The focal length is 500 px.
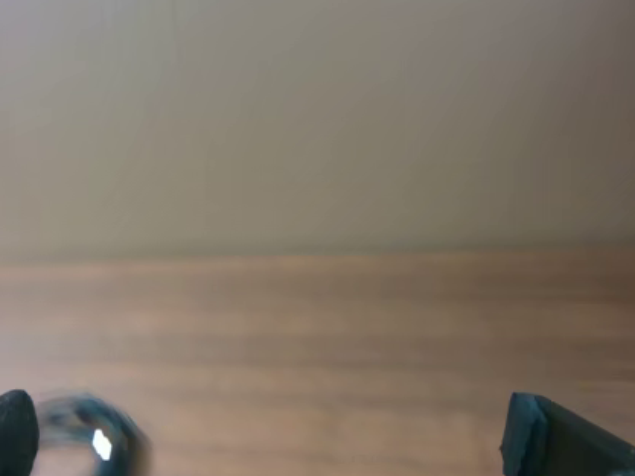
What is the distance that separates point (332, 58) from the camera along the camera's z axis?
0.565 m

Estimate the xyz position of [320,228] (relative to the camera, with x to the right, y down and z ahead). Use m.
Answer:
(0.002, -0.012, 0.652)

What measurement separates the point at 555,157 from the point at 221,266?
0.422 m

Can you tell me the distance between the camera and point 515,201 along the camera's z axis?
61.5cm

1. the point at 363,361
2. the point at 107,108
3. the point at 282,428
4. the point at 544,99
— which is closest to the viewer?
the point at 282,428

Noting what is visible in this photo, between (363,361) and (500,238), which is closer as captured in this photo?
(363,361)

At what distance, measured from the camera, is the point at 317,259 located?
63.4 centimetres

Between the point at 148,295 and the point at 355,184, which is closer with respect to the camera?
the point at 148,295

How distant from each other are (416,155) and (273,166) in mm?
175

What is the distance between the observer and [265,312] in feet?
1.718

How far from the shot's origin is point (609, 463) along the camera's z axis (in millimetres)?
72

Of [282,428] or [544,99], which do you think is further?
[544,99]

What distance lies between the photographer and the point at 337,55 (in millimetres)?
563

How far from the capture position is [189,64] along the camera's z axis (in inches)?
22.78

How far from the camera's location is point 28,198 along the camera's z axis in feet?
2.195

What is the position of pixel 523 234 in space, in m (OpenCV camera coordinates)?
(0.252, -0.004, 0.631)

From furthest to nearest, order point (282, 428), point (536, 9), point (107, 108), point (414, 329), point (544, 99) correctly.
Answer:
point (107, 108), point (544, 99), point (536, 9), point (414, 329), point (282, 428)

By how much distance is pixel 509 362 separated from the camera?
422mm

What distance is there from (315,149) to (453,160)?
0.164 metres

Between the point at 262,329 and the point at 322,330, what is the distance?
0.060m

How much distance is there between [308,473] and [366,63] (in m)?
0.431

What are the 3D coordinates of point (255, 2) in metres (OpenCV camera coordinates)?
(-0.071, -0.264, 0.546)

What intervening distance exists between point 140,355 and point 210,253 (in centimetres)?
23.2
